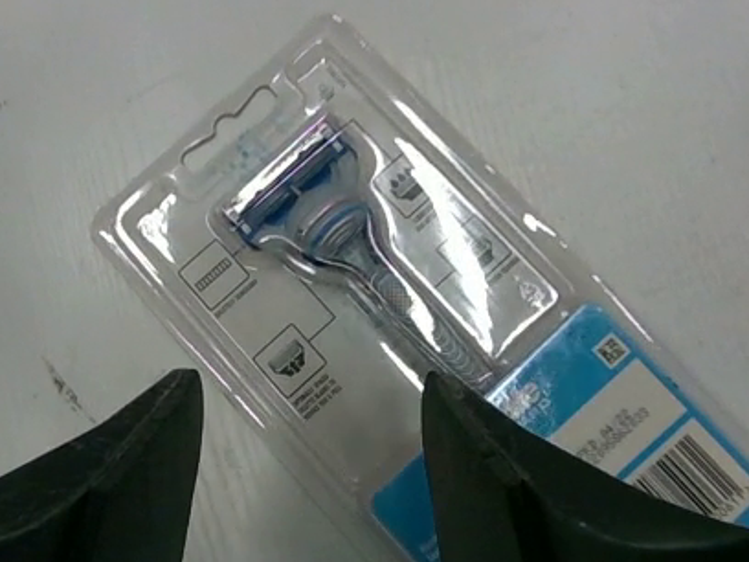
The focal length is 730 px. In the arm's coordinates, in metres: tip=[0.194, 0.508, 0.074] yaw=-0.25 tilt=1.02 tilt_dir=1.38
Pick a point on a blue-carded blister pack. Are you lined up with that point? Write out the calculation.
Blue-carded blister pack: pixel (325, 241)
Where the gripper would land if lowered vertically: (321, 379)
Error right in the picture ≈ 0.002 m
Error up in the picture ≈ 0.042 m
Picture right, in the arm's axes = (cos(yaw), sin(yaw)) = (cos(-0.25), sin(-0.25)) = (0.969, -0.247)
Picture up, in the arm's axes = (-sin(yaw), cos(yaw)) = (0.247, 0.969)
Move = error right × picture right + error up × picture up = 0.002 × (0.969, -0.247) + 0.042 × (0.247, 0.969) = (0.012, 0.040) m
New position = tip + move = (0.194, 0.508) + (0.012, 0.040) = (0.206, 0.548) m
Distance to move = √(0.012² + 0.040²) = 0.042 m
Lined up (within 0.02 m)? 0.042 ≥ 0.02, so no
